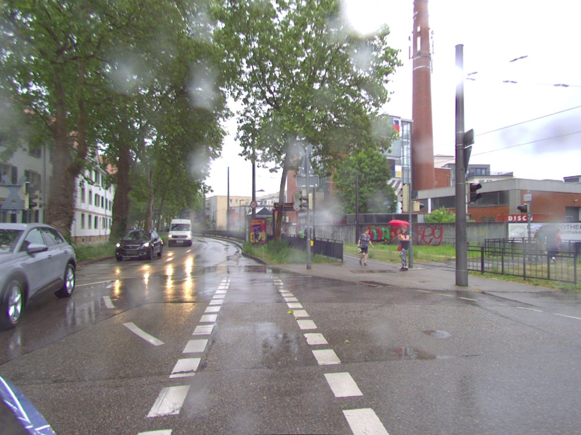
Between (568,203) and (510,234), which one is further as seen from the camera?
(568,203)

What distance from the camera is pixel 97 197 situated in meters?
50.6

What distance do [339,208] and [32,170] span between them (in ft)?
113

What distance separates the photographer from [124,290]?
24.8 m

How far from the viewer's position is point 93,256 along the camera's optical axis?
61.6ft

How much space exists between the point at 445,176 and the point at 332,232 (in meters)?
41.2

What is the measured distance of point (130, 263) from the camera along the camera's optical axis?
17623mm

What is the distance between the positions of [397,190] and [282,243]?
1464 inches

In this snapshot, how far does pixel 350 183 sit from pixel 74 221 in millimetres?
37562

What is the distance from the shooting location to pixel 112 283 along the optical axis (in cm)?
1034

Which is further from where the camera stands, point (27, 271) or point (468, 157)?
point (468, 157)

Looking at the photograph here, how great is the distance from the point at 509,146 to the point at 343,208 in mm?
31471

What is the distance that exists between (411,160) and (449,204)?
22.3 m

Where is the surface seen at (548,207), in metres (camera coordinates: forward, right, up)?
(27.33, 19.87, 0.76)

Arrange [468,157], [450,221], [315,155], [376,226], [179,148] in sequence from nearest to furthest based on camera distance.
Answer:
[468,157], [315,155], [450,221], [179,148], [376,226]

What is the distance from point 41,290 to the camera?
654cm

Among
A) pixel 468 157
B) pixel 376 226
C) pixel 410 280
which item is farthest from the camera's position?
pixel 376 226

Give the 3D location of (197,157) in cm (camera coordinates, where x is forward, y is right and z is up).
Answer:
(2340, -595, 372)

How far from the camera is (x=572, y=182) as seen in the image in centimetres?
2877

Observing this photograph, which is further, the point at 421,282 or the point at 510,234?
the point at 510,234

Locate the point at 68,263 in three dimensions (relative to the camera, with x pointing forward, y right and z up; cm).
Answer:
(808, -485, -99)

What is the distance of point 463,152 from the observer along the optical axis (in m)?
10.0

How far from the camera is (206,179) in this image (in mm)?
40820
